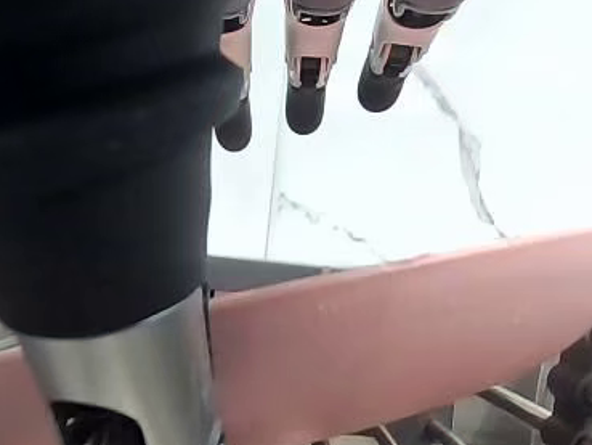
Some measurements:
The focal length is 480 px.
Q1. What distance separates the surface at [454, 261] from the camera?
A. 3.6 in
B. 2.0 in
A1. A

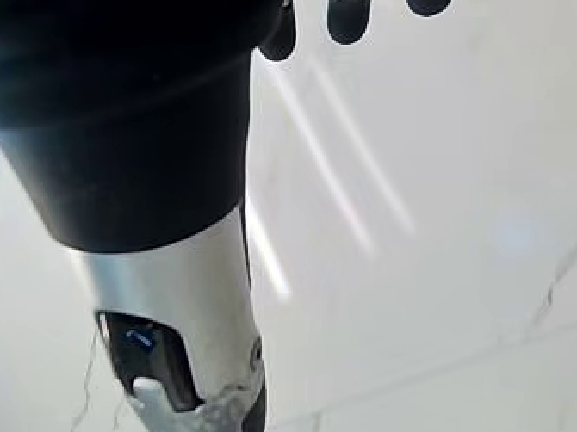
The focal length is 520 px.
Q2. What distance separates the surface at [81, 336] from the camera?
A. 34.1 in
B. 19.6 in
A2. A

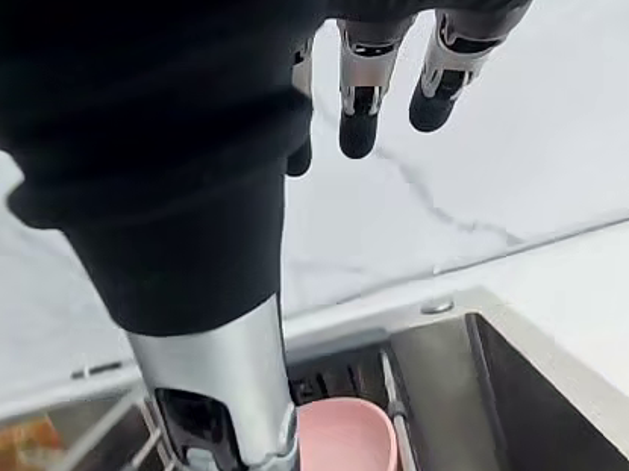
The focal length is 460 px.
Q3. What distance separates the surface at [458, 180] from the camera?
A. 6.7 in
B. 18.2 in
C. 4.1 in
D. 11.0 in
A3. B

